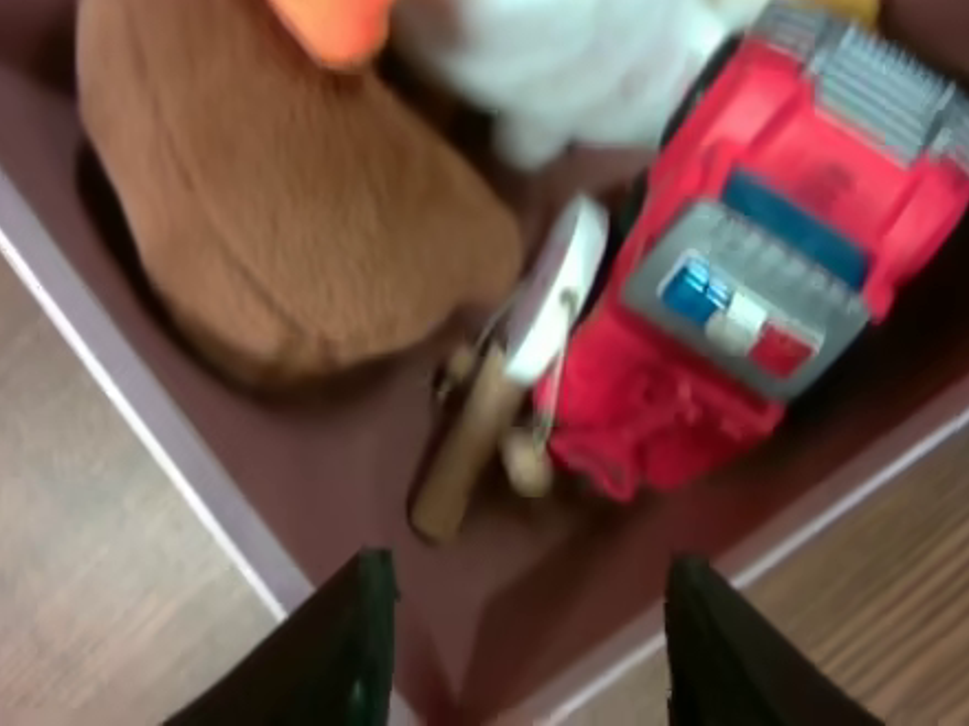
Distance from the claw tips to the white disc located at x=556, y=298 is estimated at 8 centimeters.
The gripper's vertical error to the brown plush located at x=269, y=221, expressed in its own frame, is 3 centimeters up.
The fingertips would come level with the red truck located at x=776, y=265 after a forward move of 5 centimeters.
To line the gripper up with the brown plush located at x=269, y=221, it needs to move 5 centimeters left.
I need to move sideways to line up with the red truck located at x=776, y=265, and the move is 4 centimeters right.
